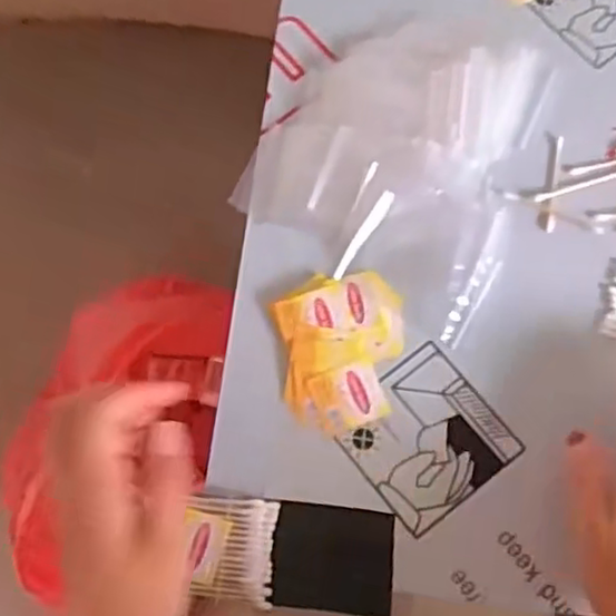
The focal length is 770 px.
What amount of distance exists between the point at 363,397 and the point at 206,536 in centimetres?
12.9

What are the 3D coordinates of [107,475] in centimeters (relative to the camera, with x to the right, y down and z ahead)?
(-9.3, 7.7, 35.6)

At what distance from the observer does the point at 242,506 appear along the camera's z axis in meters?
0.469

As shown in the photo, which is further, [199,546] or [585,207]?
[585,207]

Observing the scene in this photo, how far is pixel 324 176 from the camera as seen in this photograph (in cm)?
53.5

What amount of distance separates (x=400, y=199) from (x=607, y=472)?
0.716 feet

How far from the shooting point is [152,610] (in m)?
0.351

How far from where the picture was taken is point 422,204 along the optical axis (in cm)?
51.7

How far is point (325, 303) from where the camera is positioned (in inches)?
19.88

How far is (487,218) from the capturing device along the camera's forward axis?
1.687ft

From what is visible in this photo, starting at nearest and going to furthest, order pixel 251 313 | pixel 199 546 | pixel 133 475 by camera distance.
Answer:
pixel 133 475 < pixel 199 546 < pixel 251 313

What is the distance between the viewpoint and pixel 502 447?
47.5cm

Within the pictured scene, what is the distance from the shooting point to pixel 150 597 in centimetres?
35.0

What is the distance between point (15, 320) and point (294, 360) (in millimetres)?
717

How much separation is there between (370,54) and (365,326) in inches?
8.24

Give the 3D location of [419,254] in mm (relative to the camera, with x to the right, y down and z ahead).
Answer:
(74, -35, 513)

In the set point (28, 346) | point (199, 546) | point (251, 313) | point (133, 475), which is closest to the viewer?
point (133, 475)

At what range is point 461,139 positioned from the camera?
530mm

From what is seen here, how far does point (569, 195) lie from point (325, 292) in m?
0.180

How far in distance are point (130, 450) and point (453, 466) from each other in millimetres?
209

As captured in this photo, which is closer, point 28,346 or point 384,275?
point 384,275

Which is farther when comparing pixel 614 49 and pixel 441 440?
pixel 614 49

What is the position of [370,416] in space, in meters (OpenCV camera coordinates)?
(0.040, 0.069, 0.487)
